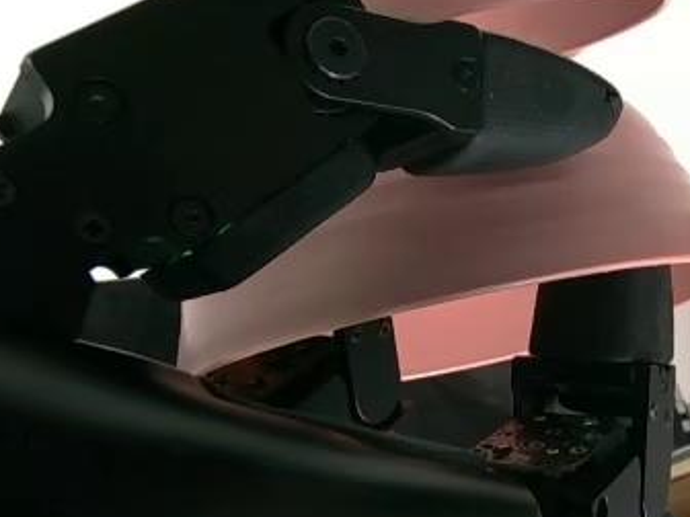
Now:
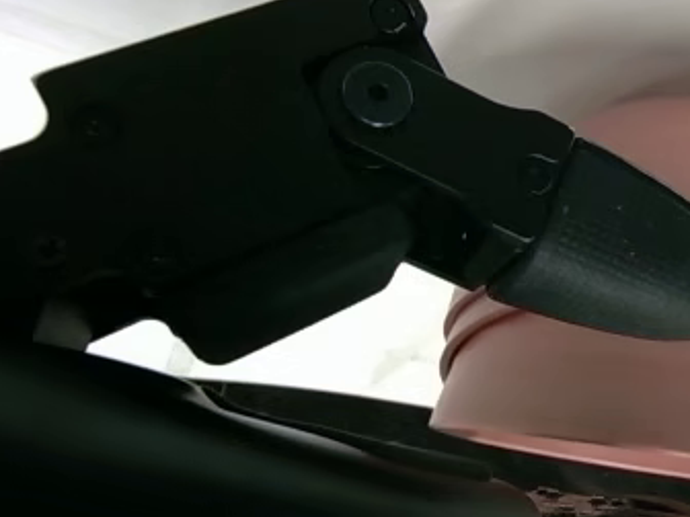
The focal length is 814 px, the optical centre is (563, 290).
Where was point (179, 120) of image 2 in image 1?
on the gripper
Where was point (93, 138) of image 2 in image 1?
on the gripper
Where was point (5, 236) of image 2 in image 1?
on the gripper
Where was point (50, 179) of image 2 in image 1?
on the gripper
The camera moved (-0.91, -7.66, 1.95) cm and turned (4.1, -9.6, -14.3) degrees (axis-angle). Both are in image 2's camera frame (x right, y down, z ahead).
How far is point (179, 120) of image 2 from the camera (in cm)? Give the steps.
Same point in image 1: it moves with the camera, so can't triangulate
Depth by eye ≈ 7.5 cm
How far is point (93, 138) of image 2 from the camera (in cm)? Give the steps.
Same point in image 1: it moves with the camera, so can't triangulate
Depth by eye ≈ 7.1 cm
